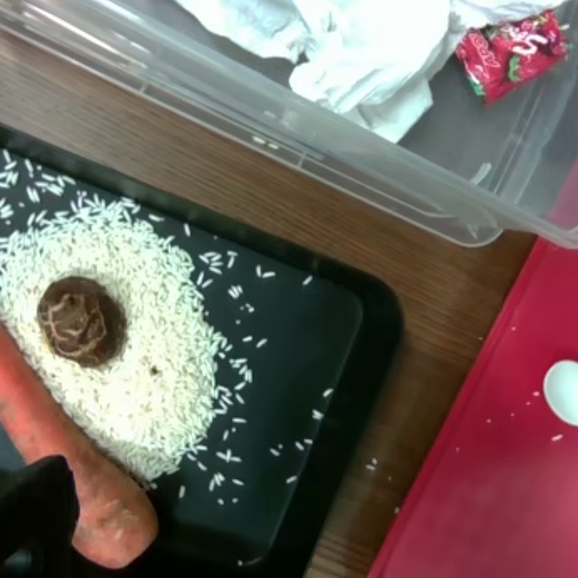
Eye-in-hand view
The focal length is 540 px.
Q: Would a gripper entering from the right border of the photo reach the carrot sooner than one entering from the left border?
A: No.
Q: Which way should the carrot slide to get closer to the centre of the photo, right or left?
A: Right.
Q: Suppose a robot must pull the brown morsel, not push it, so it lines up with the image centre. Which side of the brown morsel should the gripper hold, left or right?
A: Right.
